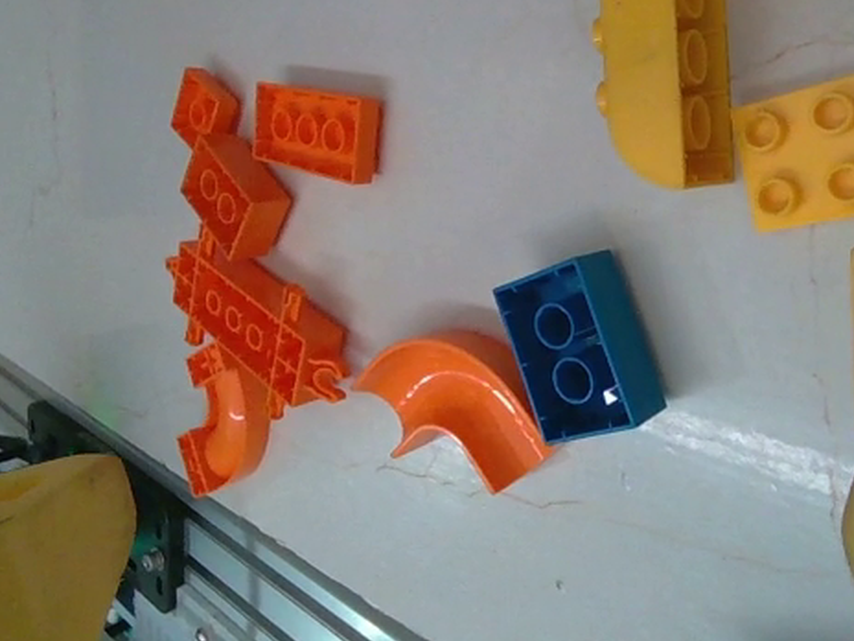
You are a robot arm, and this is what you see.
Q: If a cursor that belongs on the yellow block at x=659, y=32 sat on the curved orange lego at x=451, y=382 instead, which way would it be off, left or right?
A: Left
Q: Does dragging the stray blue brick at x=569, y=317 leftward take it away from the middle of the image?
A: No
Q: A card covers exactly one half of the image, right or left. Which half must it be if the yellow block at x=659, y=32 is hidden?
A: Right
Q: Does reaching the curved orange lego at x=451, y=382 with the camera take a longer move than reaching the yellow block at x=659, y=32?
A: Yes
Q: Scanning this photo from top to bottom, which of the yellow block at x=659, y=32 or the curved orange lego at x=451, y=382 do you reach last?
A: The curved orange lego
